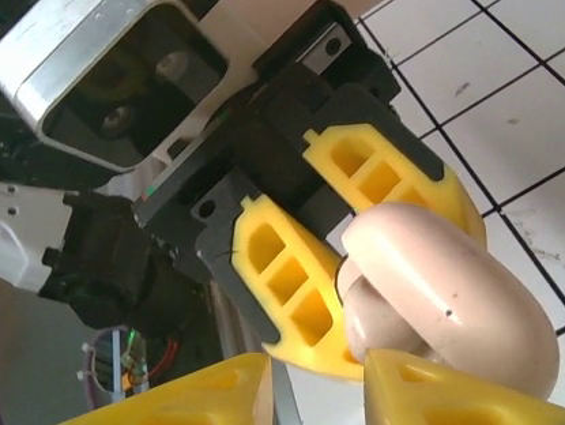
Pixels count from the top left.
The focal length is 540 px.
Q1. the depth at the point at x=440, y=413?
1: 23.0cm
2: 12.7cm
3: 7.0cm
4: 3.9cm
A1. 3

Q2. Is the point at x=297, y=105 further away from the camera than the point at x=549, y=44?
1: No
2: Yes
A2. 1

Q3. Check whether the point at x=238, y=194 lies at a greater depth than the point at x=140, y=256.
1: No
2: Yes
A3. 1

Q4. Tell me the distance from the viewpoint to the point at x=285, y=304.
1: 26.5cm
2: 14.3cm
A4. 2

